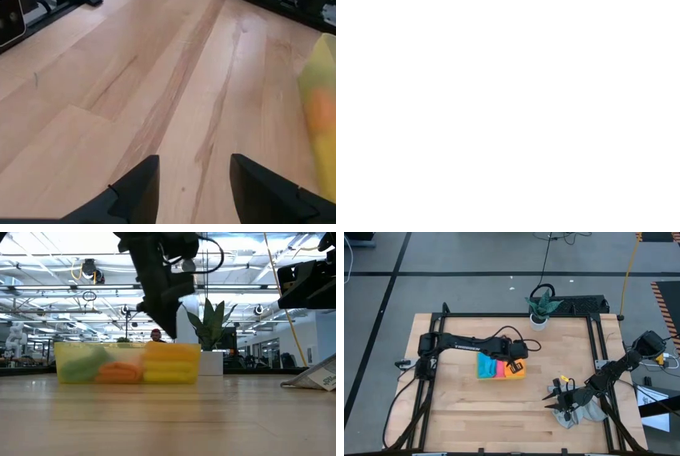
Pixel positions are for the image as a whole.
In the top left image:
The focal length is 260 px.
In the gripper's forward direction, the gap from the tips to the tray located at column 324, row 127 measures 0.158 metres.
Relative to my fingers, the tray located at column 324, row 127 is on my right.
